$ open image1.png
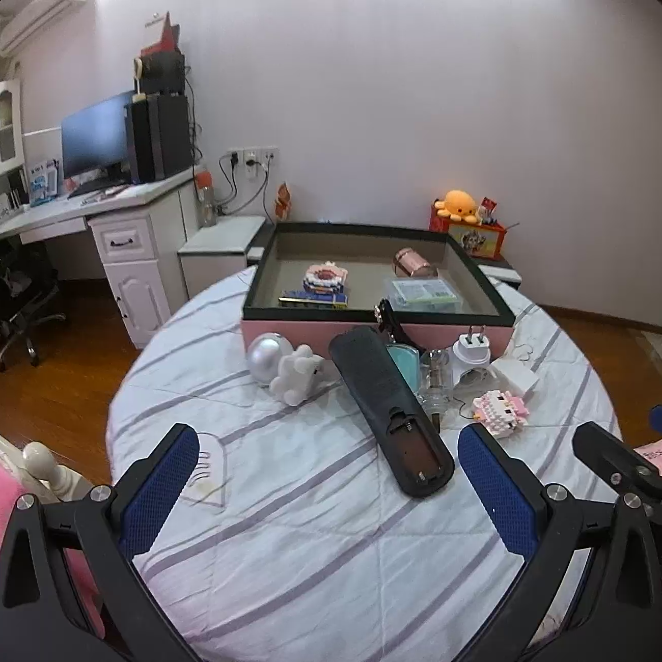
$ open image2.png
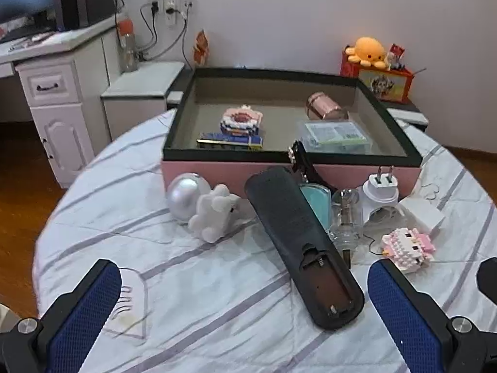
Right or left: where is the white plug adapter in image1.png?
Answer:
Right
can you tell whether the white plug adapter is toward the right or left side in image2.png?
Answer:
Right
